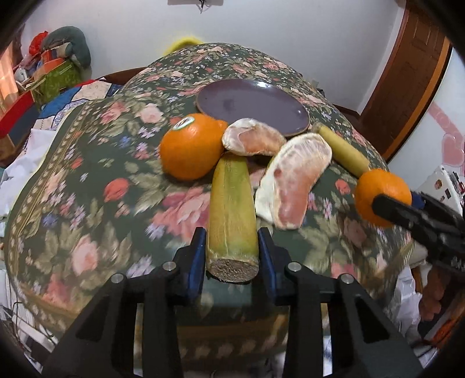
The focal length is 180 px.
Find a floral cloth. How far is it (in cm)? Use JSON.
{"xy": [100, 210], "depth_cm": 12.9}
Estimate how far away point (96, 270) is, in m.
0.099
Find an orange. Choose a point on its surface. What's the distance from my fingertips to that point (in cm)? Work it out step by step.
Where the fingertips would meet: pixel (232, 234), depth ≈ 13.1 cm
Orange: pixel (191, 147), depth ≈ 14.3 cm
Ahead = object depth − fingertip depth = 14.3 − 13.1 = 1.2 cm
Right of the fingertips ≈ -3.4 cm
Down from the fingertips ≈ -6.8 cm
Straight-line distance = √(ahead² + right² + down²) = √(1.2² + (-3.4)² + (-6.8)²) = 7.7 cm
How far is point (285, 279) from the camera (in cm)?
7.2
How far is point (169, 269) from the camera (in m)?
0.074
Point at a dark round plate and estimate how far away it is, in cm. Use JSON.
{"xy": [230, 100], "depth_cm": 29.2}
